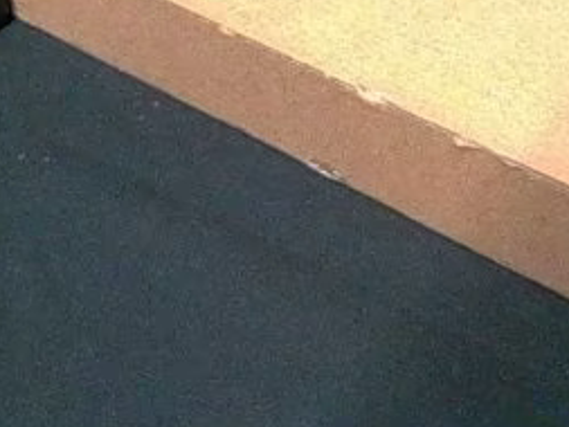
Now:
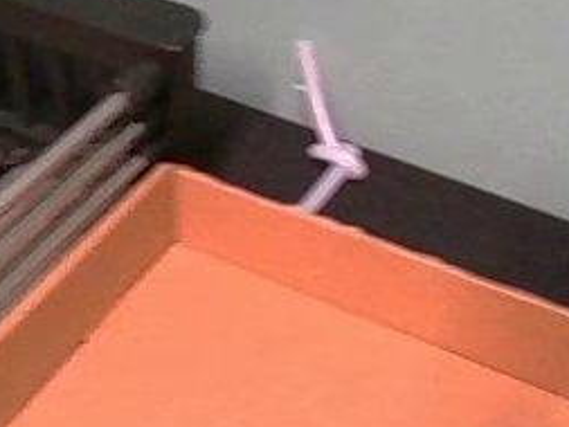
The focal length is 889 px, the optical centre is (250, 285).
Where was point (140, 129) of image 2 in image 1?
out of view
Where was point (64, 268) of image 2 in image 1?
out of view
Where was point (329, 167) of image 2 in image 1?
out of view
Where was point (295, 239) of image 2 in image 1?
out of view
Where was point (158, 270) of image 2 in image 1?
out of view
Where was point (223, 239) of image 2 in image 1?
out of view
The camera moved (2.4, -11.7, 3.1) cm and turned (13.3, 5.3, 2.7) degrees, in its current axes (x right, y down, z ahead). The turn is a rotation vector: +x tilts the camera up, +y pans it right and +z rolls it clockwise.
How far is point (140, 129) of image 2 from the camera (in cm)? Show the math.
Match in image 1: out of view, so can't triangulate
Depth by eye ≈ 33.1 cm
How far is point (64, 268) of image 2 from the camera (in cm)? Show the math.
Match in image 1: out of view, so can't triangulate
Depth by eye ≈ 30.8 cm
